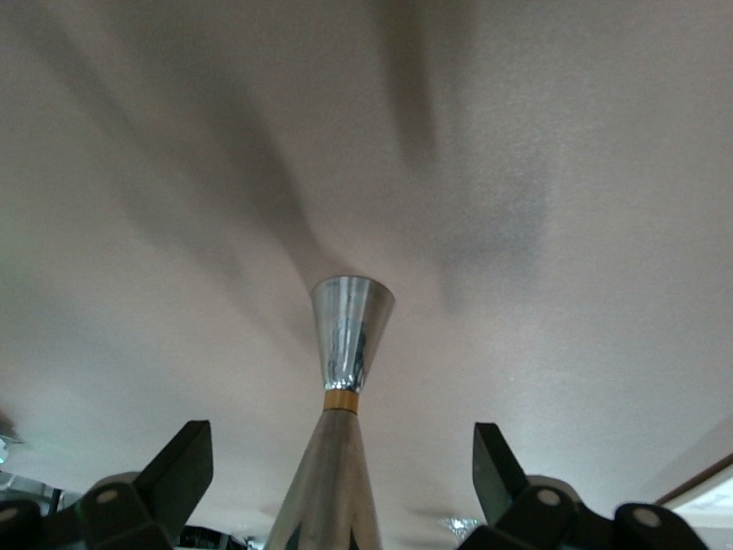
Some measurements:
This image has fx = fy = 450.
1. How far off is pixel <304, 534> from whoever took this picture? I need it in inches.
~4.9 inches
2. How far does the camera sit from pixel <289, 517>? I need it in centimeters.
~13.3 centimeters
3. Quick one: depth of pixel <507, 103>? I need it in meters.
~0.128 meters
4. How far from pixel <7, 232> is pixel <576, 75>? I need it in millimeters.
~229 millimeters
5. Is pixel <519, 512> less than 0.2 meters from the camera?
yes
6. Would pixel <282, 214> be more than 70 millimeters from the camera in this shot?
yes
